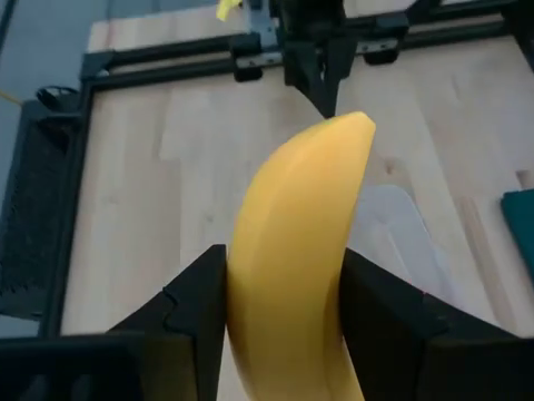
Is the yellow banana near (297, 256) positioned less than 6 cm from the arm's fingertips? Answer yes or no. Answer: yes
